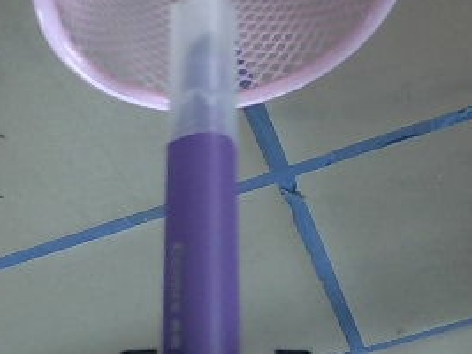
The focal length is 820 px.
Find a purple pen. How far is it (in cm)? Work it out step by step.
Location: (200, 105)
Opposite edges: (165, 259), (236, 259)
Apparent size = 236 − 165 = 71 px
Actual size ≈ 1.3 cm
Depth = focal length × actual size / apparent size = 820 × 1.3 / 71 = 15.0 cm
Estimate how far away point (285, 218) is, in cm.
44.7
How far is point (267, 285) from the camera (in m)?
0.499
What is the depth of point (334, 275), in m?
0.500
